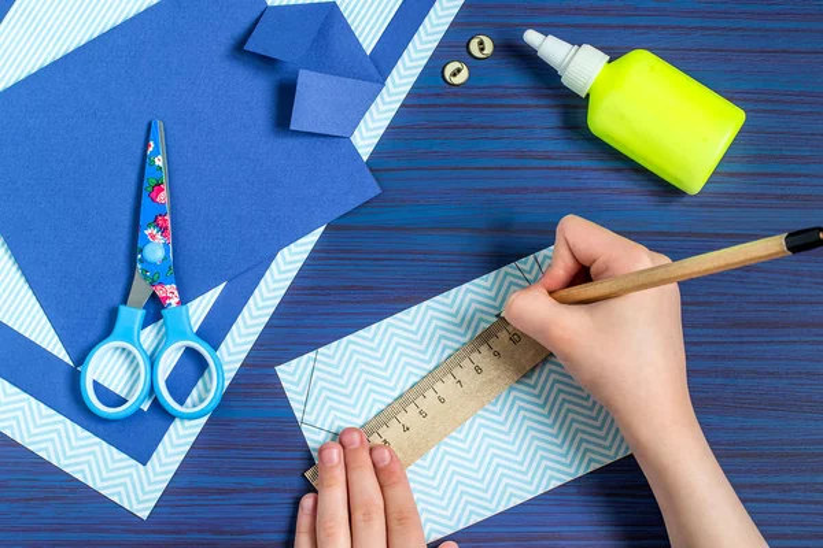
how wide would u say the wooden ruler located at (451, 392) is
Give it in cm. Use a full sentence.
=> In reality, the wooden ruler located at (451, 392) is 2.6 centimetres wide.
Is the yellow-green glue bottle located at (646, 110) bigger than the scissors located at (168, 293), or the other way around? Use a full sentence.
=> Of the yellow-green glue bottle located at (646, 110) and the scissors located at (168, 293), the object with the longer maximum extent is the scissors.
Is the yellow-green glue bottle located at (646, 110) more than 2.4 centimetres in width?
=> yes
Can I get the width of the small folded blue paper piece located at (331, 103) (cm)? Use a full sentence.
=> The physical width of the small folded blue paper piece located at (331, 103) comes out to 2.7 centimetres.
